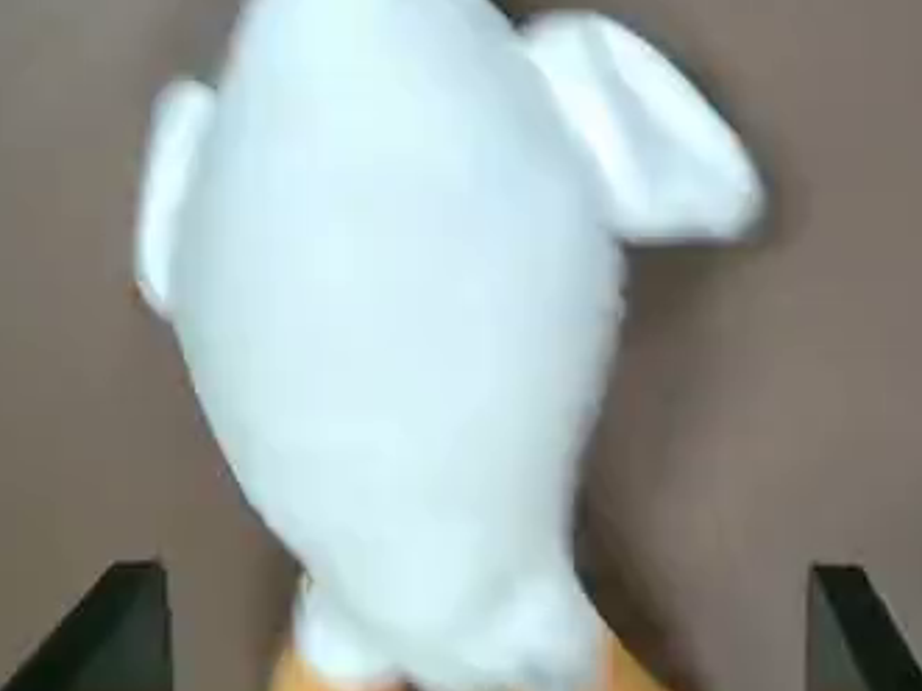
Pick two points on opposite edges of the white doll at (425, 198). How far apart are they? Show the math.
True size ≈ 14.9 cm
Edge pixels: (145, 184), (757, 216)
Size in the image = √((757 − 145)² + (216 − 184)²) = 613 px
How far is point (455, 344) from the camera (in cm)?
22.5
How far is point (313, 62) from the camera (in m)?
0.219
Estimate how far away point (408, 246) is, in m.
0.220
